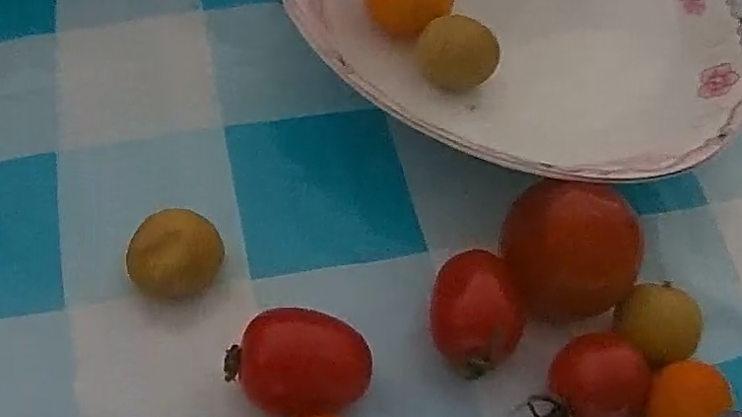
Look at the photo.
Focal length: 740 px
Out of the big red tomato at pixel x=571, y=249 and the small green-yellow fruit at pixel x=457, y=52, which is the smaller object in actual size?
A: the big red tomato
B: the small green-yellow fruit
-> B: the small green-yellow fruit
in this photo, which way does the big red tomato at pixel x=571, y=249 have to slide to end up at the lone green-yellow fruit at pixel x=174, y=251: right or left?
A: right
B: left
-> B: left
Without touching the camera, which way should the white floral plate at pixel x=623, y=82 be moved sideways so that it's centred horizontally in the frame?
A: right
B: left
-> B: left
